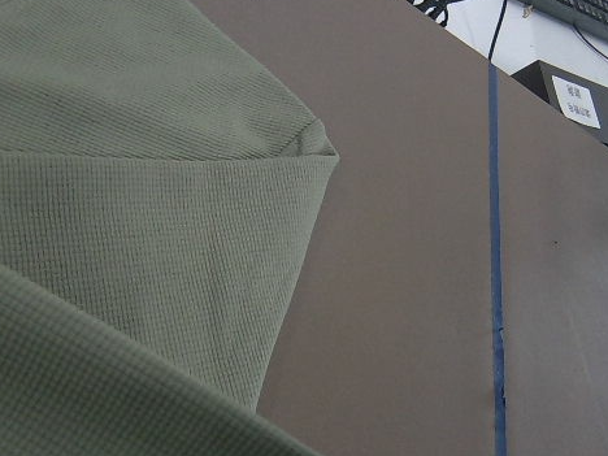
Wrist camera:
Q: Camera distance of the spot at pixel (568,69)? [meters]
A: 0.819 m.
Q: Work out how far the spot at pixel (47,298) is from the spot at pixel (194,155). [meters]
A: 0.136 m.
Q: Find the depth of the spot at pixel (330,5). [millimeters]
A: 386 mm.
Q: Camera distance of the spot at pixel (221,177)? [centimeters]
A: 29.3 cm.
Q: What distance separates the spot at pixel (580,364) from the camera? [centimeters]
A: 44.0 cm.
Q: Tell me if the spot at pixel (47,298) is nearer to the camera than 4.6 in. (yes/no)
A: No.
